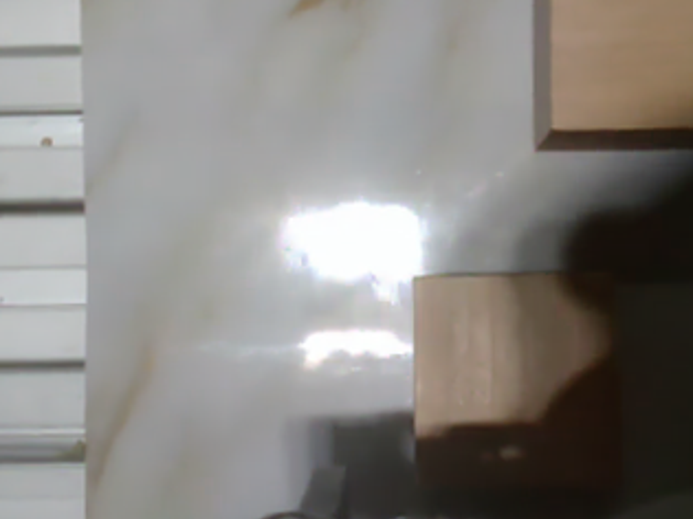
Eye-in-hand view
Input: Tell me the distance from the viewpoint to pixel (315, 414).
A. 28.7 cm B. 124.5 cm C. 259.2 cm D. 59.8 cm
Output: A
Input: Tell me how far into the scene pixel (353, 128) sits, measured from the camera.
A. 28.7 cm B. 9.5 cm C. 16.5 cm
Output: A
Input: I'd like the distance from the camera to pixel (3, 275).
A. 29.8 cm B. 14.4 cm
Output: A
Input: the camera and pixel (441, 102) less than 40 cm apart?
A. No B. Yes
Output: B
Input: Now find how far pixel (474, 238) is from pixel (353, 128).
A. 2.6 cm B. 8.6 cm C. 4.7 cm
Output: C
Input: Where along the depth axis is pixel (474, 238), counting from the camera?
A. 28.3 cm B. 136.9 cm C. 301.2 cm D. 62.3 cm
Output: A
